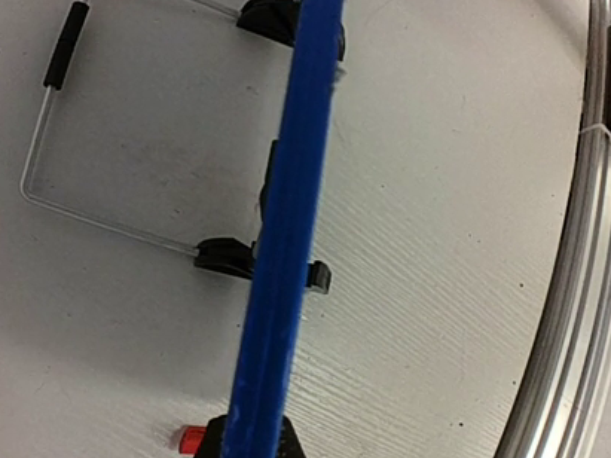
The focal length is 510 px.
Prompt: Is it more than 200 millimeters from the camera to the surface at (257, 168)?
Response: yes

Prompt: depth of the surface at (131, 387)
In millimetres, please. Leave out the unit.
Response: 234

Prompt: How much distance separates the camera from the surface at (537, 6) (millimetres)? Leave out the unit.
Response: 499

Prompt: Distance, the surface at (48, 133) to the surface at (131, 387) (millimetres)? Leave out the unit.
Response: 138

